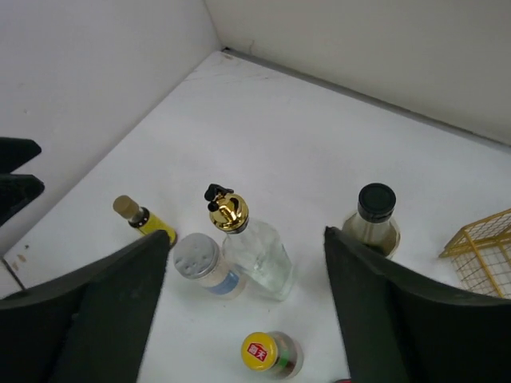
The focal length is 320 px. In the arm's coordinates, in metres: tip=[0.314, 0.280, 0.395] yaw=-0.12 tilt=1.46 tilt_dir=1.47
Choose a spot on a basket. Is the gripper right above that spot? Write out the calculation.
Basket: pixel (483, 265)
Spot straight below the gripper: (307, 345)
Gap right in the image ≈ 0.209 m
Gap up in the image ≈ 0.056 m
Image right, in the arm's axes = (cos(yaw), sin(yaw)) = (cos(-0.12), sin(-0.12)) = (0.993, -0.120)
Image up, in the arm's axes = (-sin(yaw), cos(yaw)) = (0.120, 0.993)
Move = gap right · image right + gap up · image up = 0.209 · (0.993, -0.120) + 0.056 · (0.120, 0.993) = (0.214, 0.031) m
New position = tip + move = (0.314, 0.280) + (0.214, 0.031) = (0.528, 0.311) m
Distance to move = √(0.214² + 0.031²) = 0.216 m
Lined up (within 0.02 m)? 0.216 ≥ 0.02, so no
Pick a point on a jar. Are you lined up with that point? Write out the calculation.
Jar: pixel (200, 261)
Spot straight below the gripper: (307, 345)
Gap right in the image ≈ -0.112 m
Gap up in the image ≈ 0.079 m
Image right, in the arm's axes = (cos(yaw), sin(yaw)) = (cos(-0.12), sin(-0.12)) = (0.993, -0.120)
Image up, in the arm's axes = (-sin(yaw), cos(yaw)) = (0.120, 0.993)
Move = gap right · image right + gap up · image up = -0.112 · (0.993, -0.120) + 0.079 · (0.120, 0.993) = (-0.102, 0.092) m
New position = tip + move = (0.314, 0.280) + (-0.102, 0.092) = (0.212, 0.372) m
Distance to move = √((-0.102)² + 0.092²) = 0.137 m
Lined up (within 0.02 m)? 0.137 ≥ 0.02, so no
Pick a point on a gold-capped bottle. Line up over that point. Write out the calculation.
Gold-capped bottle: pixel (140, 219)
Spot straight below the gripper: (307, 345)
Gap right in the image ≈ -0.229 m
Gap up in the image ≈ 0.170 m
Image right, in the arm's axes = (cos(yaw), sin(yaw)) = (cos(-0.12), sin(-0.12)) = (0.993, -0.120)
Image up, in the arm's axes = (-sin(yaw), cos(yaw)) = (0.120, 0.993)
Move = gap right · image right + gap up · image up = -0.229 · (0.993, -0.120) + 0.170 · (0.120, 0.993) = (-0.207, 0.196) m
New position = tip + move = (0.314, 0.280) + (-0.207, 0.196) = (0.107, 0.476) m
Distance to move = √((-0.207)² + 0.196²) = 0.285 m
Lined up already (within 0.02 m)? 0.285 ≥ 0.02, so no
